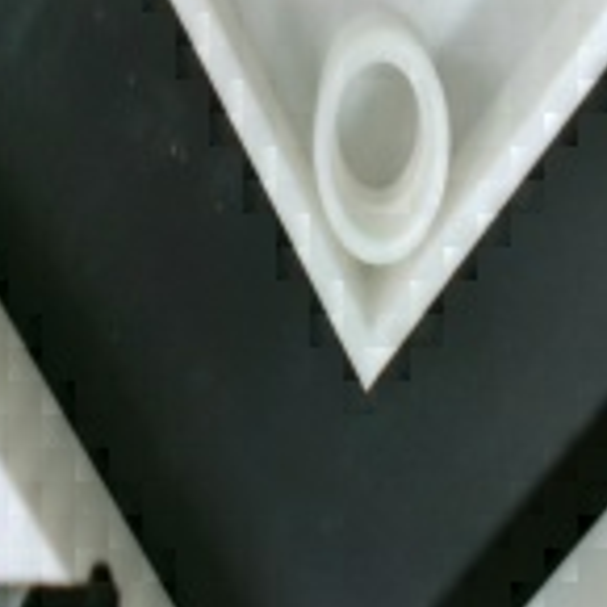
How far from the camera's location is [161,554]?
0.210 meters

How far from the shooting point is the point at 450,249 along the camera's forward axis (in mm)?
160

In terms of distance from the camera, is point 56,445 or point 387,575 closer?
point 56,445

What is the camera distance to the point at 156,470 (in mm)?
205

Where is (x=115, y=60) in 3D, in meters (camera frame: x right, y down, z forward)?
(-0.051, -0.037, 0.183)

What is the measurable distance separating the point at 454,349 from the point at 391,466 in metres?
0.028

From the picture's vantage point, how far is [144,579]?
0.636 ft

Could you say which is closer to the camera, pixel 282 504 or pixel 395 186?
pixel 395 186

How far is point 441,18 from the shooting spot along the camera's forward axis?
17.7cm

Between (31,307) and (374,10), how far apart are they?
4.28 inches

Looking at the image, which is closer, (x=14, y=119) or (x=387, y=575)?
(x=14, y=119)

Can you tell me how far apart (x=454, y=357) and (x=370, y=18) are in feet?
0.211

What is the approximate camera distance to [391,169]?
0.600ft

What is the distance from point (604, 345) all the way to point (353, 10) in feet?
0.308

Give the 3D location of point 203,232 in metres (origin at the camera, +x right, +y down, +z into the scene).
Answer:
(-0.029, -0.011, 0.191)

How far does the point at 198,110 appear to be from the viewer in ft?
0.605

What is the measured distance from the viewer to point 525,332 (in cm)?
19.3

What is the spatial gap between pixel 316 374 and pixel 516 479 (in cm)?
6.5

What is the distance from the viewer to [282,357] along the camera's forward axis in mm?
197

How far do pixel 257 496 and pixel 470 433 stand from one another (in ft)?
0.218

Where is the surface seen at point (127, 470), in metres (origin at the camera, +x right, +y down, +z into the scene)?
(-0.053, 0.028, 0.205)
